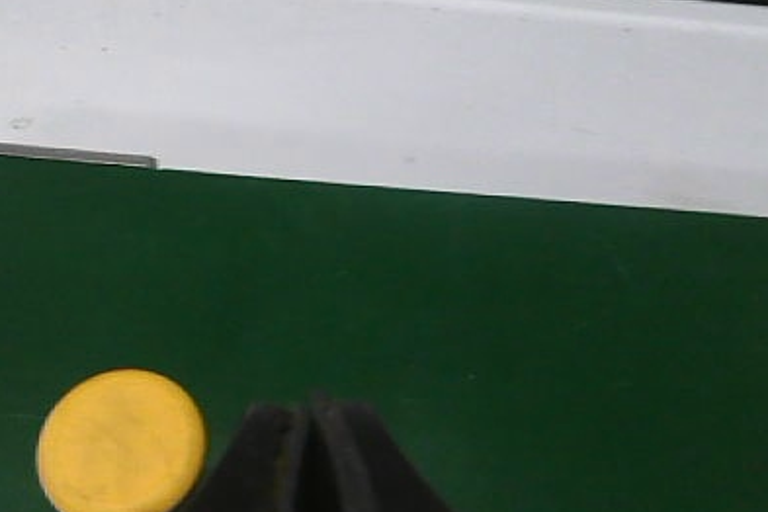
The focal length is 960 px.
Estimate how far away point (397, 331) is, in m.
0.316
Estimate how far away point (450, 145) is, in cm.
43.9
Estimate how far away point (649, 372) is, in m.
0.310
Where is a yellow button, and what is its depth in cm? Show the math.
Pixel: (122, 448)
Edge pixels: (57, 511), (196, 403)
Size in the image = √((196 − 57)² + (511 − 403)²) = 176 px
Actual size ≈ 4.1 cm
Distance from the camera = focal length × actual size ÷ size in the image = 960 × 4.1 ÷ 176 = 22.4 cm
